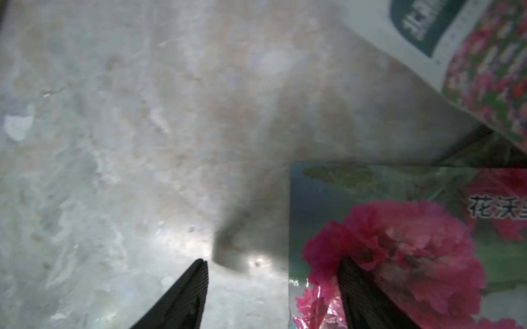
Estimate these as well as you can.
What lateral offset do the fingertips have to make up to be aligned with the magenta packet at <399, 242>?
Right: 6.1 centimeters.

